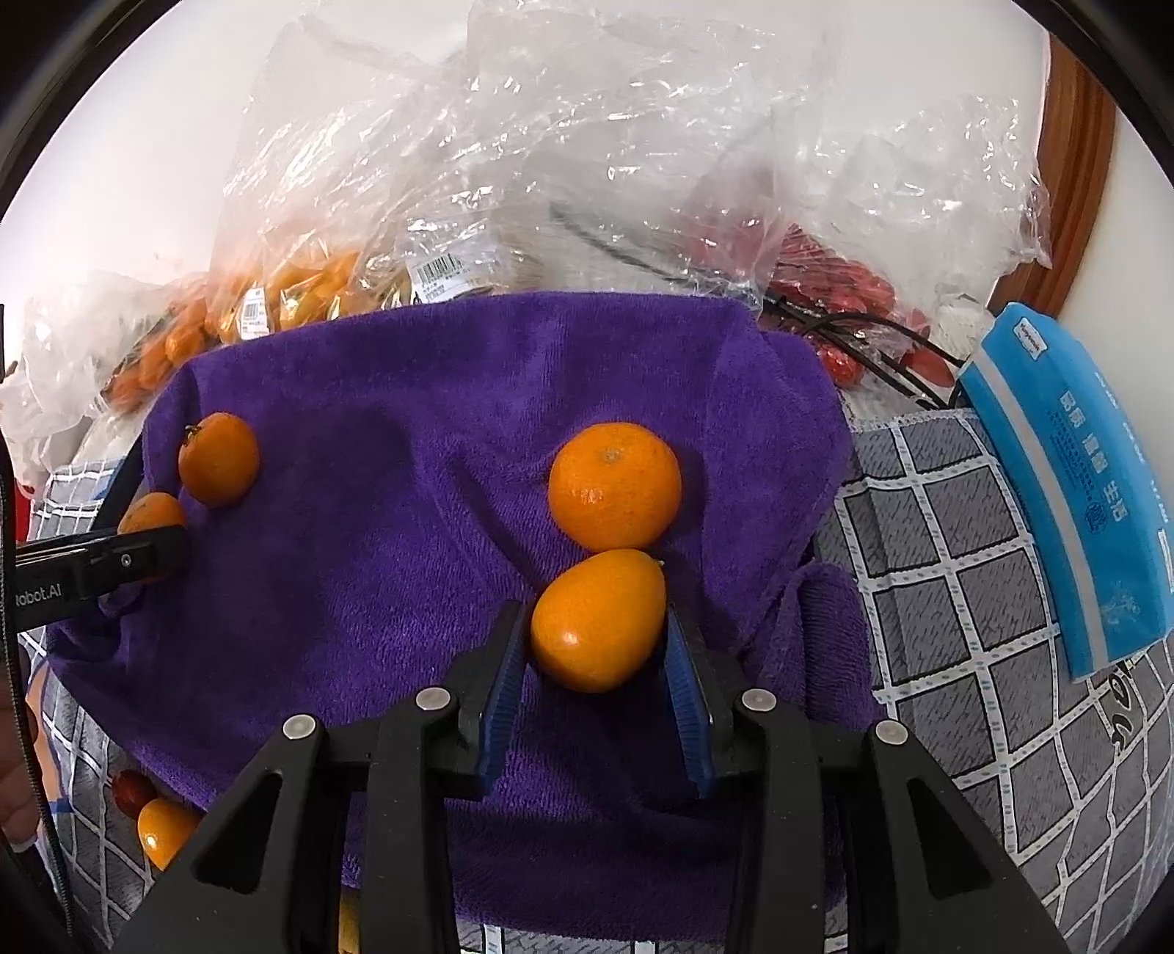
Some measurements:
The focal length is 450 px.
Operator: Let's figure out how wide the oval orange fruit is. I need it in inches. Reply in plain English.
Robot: Best guess: 1.2 inches.
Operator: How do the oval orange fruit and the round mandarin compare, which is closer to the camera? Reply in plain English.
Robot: The oval orange fruit.
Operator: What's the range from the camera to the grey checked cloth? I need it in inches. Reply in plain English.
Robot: Somewhere near 4.9 inches.
